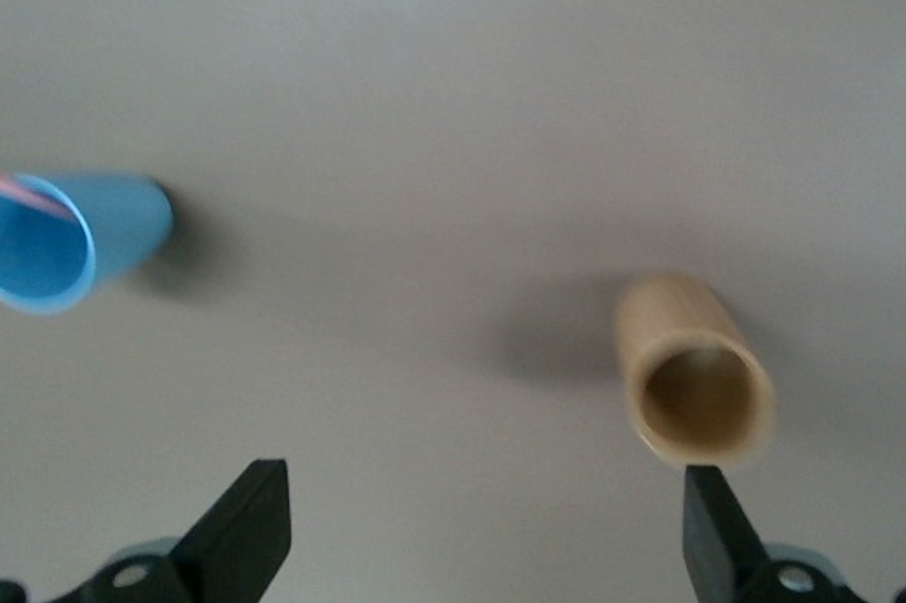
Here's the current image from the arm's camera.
Q1. Fingertips: closer than 600 mm to the tan cup at 690,377?
[A] No
[B] Yes
A1. B

Q2. For the chopstick at 14,187, what's the left/right correction for the gripper?
[A] right: 297 mm
[B] left: 297 mm
A2. B

Q3. The chopstick at 14,187 — depth?
[A] 257 mm
[B] 167 mm
[C] 396 mm
[D] 108 mm
A3. C

Q4. wrist view, how much up or down to line the jaws with the chopstick at 14,187?
[A] up: 60 mm
[B] down: 60 mm
A4. A

